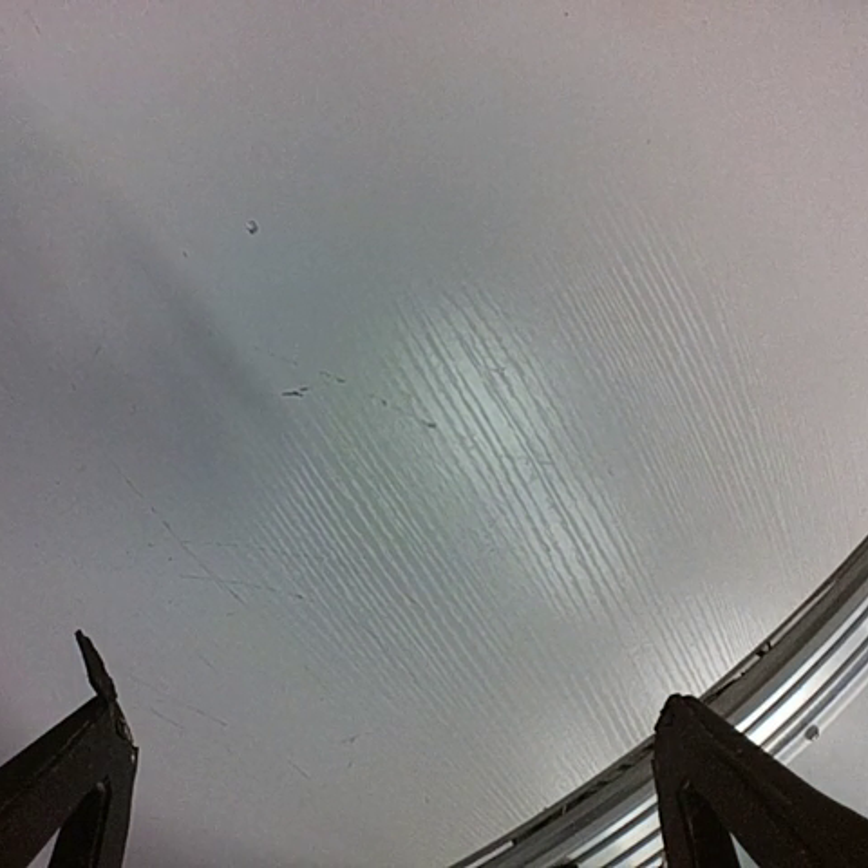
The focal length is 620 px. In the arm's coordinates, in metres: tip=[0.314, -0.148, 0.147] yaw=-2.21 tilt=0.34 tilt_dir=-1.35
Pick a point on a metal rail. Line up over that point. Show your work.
Metal rail: pixel (811, 668)
Spot straight below the gripper: (313, 492)
Error right in the picture ≈ 0.300 m
Error up in the picture ≈ -0.140 m
Picture right, in the arm's axes = (cos(yaw), sin(yaw)) = (cos(-2.21), sin(-2.21)) = (-0.597, -0.803)
Picture up, in the arm's axes = (-sin(yaw), cos(yaw)) = (0.803, -0.597)
Move = error right × picture right + error up × picture up = 0.300 × (-0.597, -0.803) + (-0.140) × (0.803, -0.597) = (-0.292, -0.157) m
Target = tip + move = (0.314, -0.148) + (-0.292, -0.157) = (0.022, -0.305) m
Distance to move = √((-0.292)² + (-0.157)²) = 0.332 m
Lined up before moving (within 0.02 m)? 0.332 ≥ 0.02, so no
